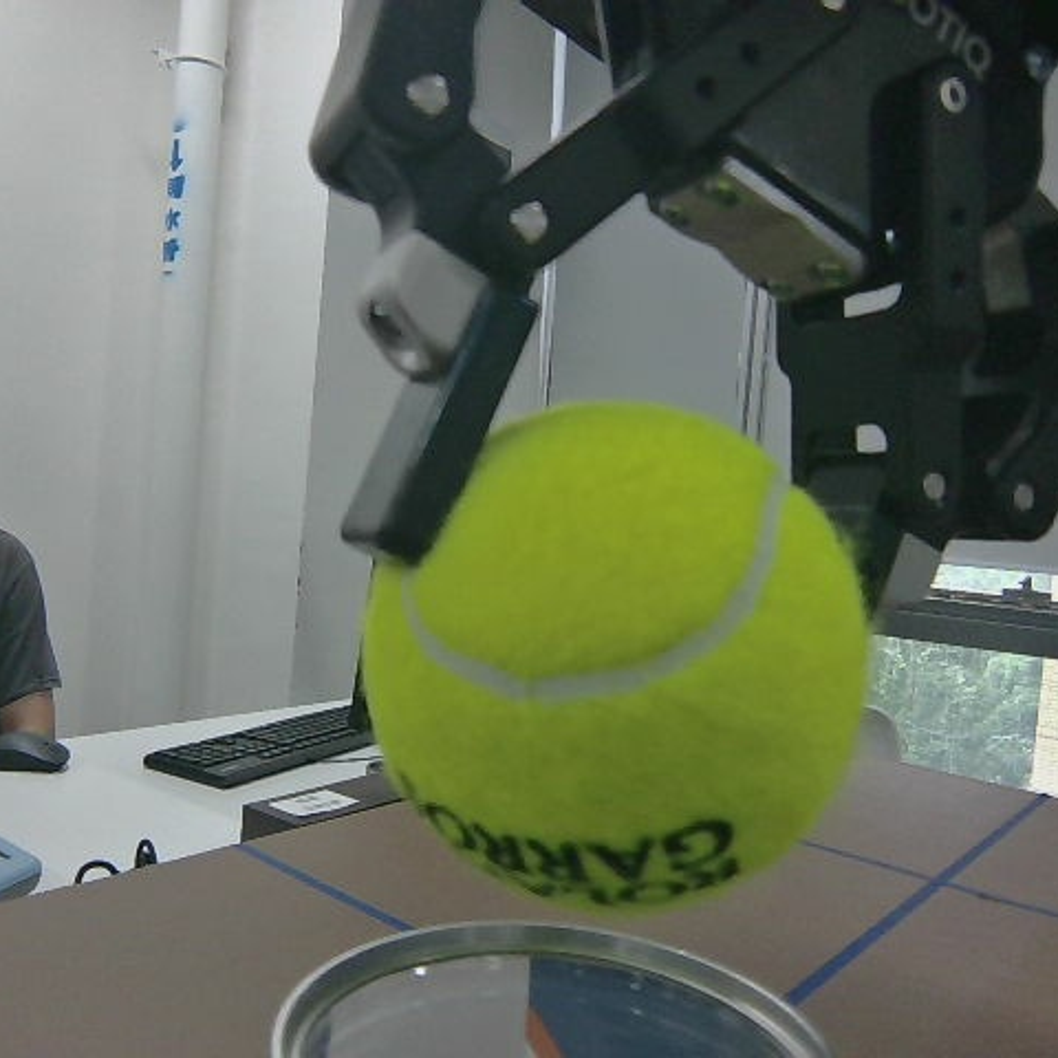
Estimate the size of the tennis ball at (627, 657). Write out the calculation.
Real span ≈ 6.7 cm
Endpoints: (458, 850), (785, 478)
Span in pixels = √((785 - 458)² + (850 - 478)²) = 495 px
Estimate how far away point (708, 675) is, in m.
0.124
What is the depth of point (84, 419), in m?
2.610
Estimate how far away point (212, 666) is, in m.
2.548
